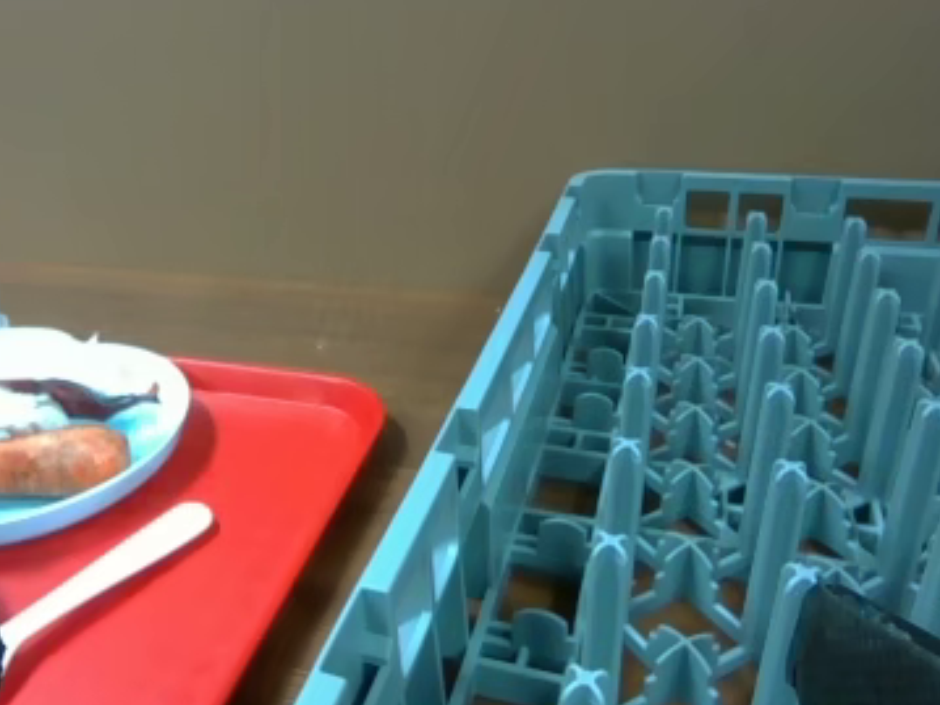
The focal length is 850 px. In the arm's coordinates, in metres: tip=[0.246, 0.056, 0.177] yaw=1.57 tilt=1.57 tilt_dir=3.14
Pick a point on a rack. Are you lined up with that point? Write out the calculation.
Rack: at (818, 496)
Where the gripper would land if lowered vertically: below the image
Gap right in the image ≈ 0.176 m
Gap up in the image ≈ 0.226 m
Image right, in the arm's axes = (cos(yaw), sin(yaw)) = (cos(1.57), sin(1.57)) = (0.001, 1.000)
Image up, in the arm's axes = (-sin(yaw), cos(yaw)) = (-1.000, 0.001)
Move = gap right × image right + gap up × image up = 0.176 × (0.001, 1.000) + 0.226 × (-1.000, 0.001) = (-0.226, 0.176) m
New position = tip + move = (0.246, 0.056) + (-0.226, 0.176) = (0.020, 0.232) m
Distance to move = √((-0.226)² + 0.176²) = 0.286 m
Lined up (within 0.02 m)? 0.286 ≥ 0.02, so no
